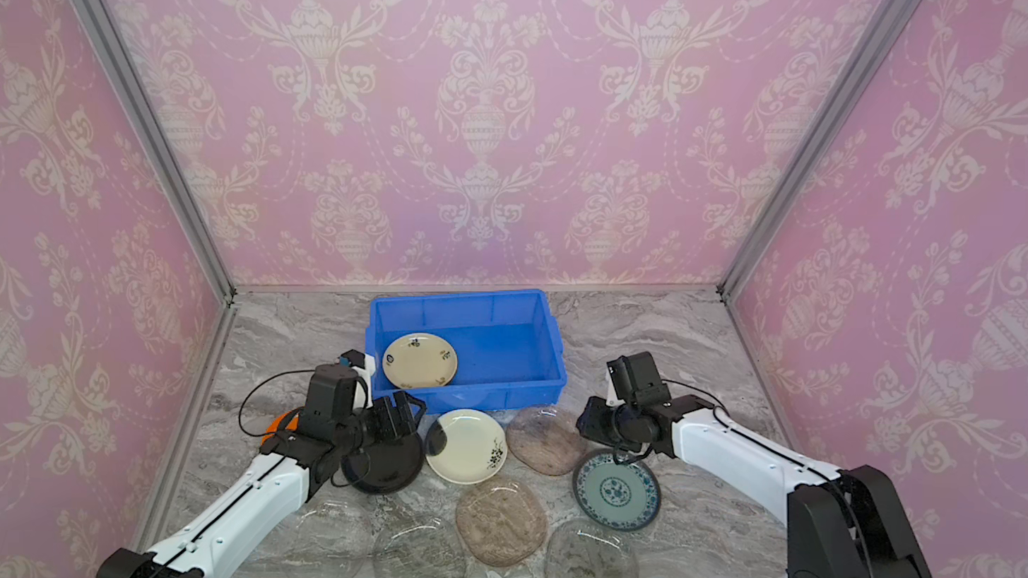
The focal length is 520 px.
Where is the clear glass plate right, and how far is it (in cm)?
(584, 557), 85.0 cm
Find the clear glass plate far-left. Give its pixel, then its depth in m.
(330, 550), 0.861 m
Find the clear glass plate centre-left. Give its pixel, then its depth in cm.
(420, 565), 84.5 cm
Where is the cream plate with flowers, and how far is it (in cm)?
(463, 445), 97.7 cm
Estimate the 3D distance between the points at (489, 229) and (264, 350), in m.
0.553
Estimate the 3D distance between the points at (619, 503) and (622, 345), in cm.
36.5
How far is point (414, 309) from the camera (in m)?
1.108
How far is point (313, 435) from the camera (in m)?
0.672
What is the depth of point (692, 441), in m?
0.620
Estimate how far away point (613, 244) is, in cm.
117.8
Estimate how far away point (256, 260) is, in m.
1.223
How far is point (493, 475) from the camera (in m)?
0.927
